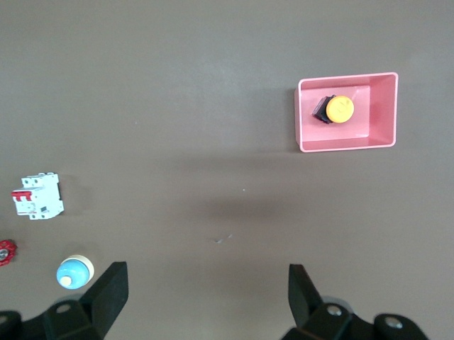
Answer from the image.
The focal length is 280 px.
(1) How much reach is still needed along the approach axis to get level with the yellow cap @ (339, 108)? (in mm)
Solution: Still 250 millimeters.
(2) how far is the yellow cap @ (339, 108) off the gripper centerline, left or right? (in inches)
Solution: Probably 6.9 inches to the right.
